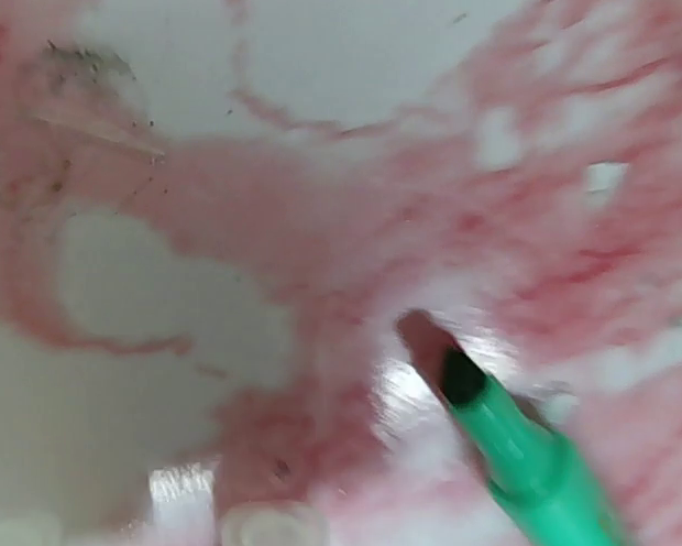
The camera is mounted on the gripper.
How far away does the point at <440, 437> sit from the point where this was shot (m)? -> approx. 0.111 metres
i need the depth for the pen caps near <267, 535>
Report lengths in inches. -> approx. 4.3 inches
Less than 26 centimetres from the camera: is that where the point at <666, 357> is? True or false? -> true
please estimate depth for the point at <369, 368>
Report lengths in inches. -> approx. 4.1 inches
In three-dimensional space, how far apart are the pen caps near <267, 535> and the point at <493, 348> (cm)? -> approx. 4.4 centimetres
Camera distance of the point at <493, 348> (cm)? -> approx. 10.8 centimetres
